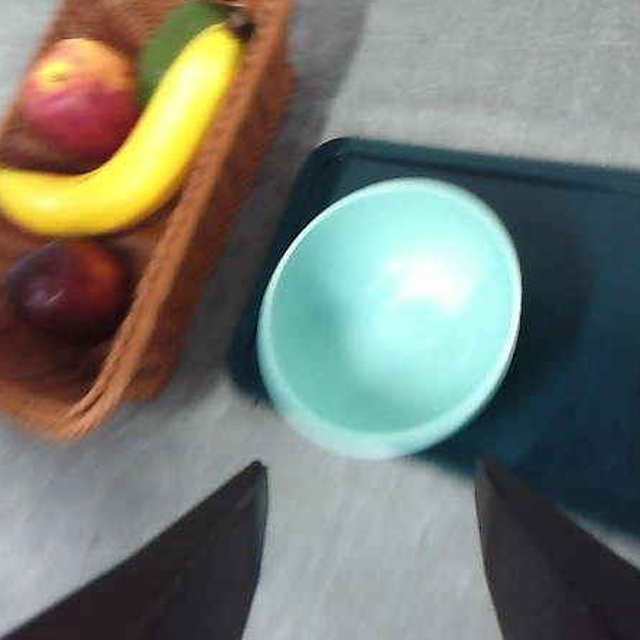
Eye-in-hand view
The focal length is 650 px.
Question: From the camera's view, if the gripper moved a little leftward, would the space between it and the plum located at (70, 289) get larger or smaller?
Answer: Smaller

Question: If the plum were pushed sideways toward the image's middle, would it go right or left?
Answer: Right

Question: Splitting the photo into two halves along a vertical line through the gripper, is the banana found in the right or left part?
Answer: Left

